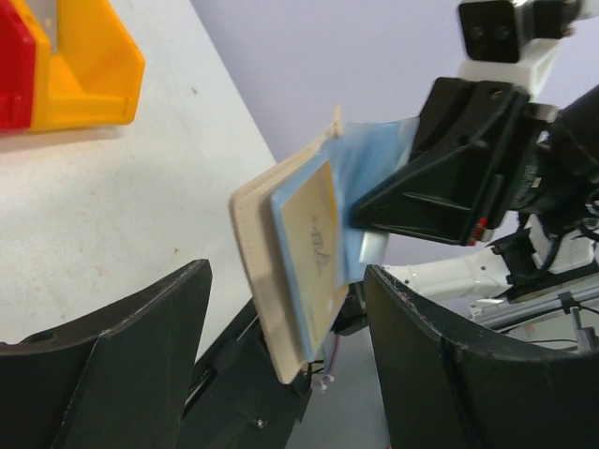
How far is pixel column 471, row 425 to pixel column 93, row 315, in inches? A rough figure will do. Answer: Roughly 3 inches in a straight line.
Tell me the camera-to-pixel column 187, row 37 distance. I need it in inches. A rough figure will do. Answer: About 26 inches.
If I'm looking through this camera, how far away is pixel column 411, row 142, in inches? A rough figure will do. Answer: 8 inches or so.
